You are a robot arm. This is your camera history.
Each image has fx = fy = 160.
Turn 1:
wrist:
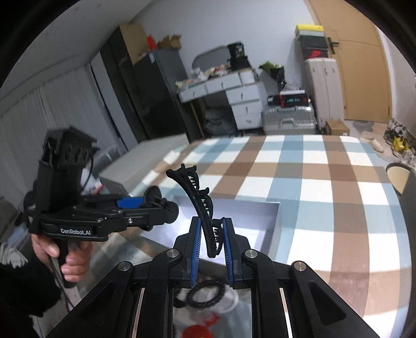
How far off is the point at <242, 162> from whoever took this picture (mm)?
422 millimetres
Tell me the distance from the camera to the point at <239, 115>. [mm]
1594 millimetres
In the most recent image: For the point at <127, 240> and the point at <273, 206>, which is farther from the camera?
the point at <127, 240>
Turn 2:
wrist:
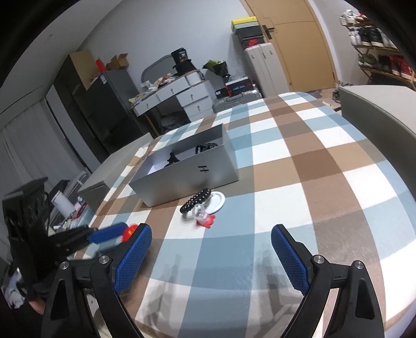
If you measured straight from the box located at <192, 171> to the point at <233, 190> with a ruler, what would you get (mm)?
65 millimetres
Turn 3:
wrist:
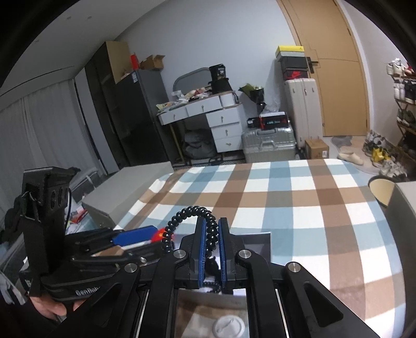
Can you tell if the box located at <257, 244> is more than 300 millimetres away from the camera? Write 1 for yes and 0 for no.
0
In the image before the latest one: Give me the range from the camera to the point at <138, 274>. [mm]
176 millimetres
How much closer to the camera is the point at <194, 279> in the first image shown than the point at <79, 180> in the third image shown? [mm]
1213 millimetres
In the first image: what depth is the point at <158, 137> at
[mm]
2365 millimetres
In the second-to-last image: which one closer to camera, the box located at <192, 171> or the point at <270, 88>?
the box located at <192, 171>
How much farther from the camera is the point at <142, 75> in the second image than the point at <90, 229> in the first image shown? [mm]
1637 millimetres
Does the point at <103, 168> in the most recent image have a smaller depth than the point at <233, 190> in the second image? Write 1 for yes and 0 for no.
0
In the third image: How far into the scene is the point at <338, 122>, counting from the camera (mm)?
1461 millimetres
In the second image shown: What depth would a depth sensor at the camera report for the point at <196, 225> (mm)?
208 millimetres
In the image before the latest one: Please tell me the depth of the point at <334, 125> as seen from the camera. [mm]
234 millimetres
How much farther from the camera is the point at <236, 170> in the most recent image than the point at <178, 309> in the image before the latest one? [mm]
419 millimetres
